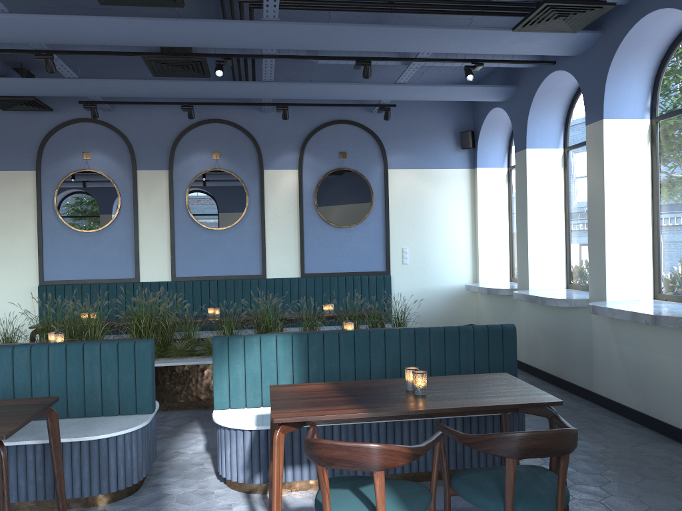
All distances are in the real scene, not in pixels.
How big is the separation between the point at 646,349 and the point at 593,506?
76.1 inches

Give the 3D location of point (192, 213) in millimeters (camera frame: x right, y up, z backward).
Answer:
(-2057, 584, -8162)

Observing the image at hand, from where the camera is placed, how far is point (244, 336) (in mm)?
4118

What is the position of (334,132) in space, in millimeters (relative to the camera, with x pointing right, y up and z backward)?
(-90, 1764, -8434)

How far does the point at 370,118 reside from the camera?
27.9 feet

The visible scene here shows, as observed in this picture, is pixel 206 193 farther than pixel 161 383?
Yes

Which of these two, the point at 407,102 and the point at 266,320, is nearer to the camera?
the point at 266,320

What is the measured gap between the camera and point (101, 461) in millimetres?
3579

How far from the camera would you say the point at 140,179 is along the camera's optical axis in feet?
26.5

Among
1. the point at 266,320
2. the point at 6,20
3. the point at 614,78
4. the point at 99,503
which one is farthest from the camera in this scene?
the point at 266,320

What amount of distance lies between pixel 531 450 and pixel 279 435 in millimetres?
1128

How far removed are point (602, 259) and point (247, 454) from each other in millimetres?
3726

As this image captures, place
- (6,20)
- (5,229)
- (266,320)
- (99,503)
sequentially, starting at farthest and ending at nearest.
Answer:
(5,229) > (266,320) > (6,20) > (99,503)

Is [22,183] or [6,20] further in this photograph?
[22,183]

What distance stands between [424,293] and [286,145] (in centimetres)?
292

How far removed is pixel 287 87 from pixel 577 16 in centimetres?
322

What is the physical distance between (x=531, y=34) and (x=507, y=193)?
11.8ft

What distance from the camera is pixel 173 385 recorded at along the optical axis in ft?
18.9

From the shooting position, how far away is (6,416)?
2.90 metres

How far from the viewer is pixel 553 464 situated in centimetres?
283

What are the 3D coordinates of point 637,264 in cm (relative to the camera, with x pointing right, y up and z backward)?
(276, -8, -550)

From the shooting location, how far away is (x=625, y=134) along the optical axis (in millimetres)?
5470

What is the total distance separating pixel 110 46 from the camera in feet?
19.5
